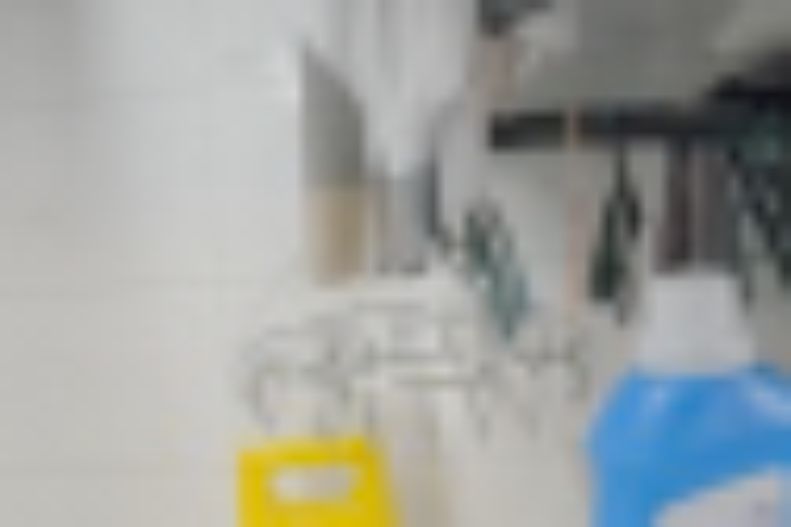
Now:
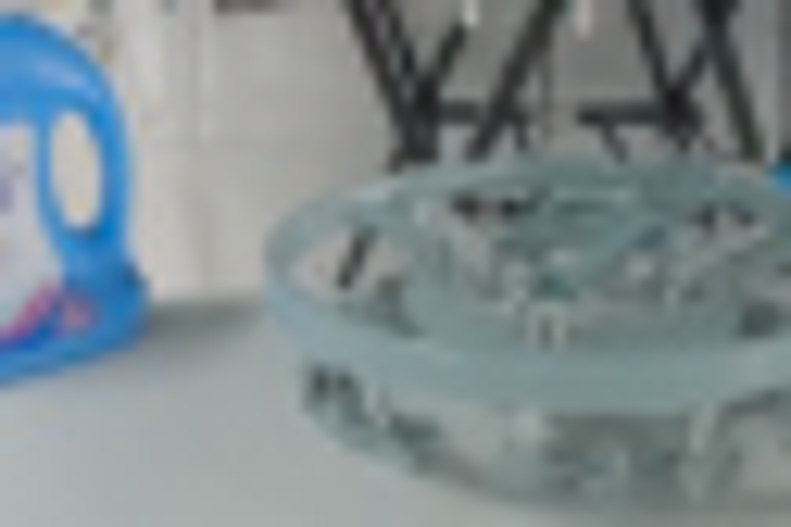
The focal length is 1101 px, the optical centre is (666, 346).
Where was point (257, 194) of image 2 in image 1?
hidden
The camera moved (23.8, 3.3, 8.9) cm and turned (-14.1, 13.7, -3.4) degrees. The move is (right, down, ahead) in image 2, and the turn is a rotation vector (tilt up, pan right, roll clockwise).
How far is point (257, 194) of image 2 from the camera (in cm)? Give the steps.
Match in image 1: hidden, so can't triangulate
Depth ≈ 164.4 cm
